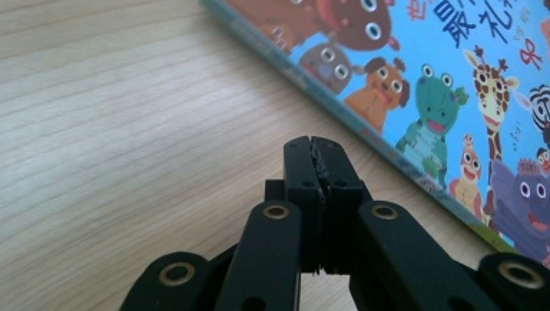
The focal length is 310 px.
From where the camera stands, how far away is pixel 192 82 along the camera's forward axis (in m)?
0.13

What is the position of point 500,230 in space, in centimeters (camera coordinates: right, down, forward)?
(12.7, 4.2, 17.1)

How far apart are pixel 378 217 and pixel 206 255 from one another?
76 millimetres

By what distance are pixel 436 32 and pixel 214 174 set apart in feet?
0.51

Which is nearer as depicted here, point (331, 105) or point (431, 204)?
point (331, 105)

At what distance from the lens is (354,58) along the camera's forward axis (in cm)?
15.6

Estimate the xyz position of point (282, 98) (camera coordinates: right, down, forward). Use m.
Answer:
(0.004, -0.028, 0.150)

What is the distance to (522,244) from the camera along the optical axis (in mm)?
176

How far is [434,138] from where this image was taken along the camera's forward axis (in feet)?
0.55

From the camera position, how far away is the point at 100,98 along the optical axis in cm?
11.8

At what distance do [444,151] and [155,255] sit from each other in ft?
0.50

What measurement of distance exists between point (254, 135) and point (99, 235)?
0.234ft

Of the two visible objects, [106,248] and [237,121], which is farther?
[237,121]

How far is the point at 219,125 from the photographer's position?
0.442 feet

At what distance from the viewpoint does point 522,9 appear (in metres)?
0.22

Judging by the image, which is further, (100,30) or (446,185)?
(446,185)

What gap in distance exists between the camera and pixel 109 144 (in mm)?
116
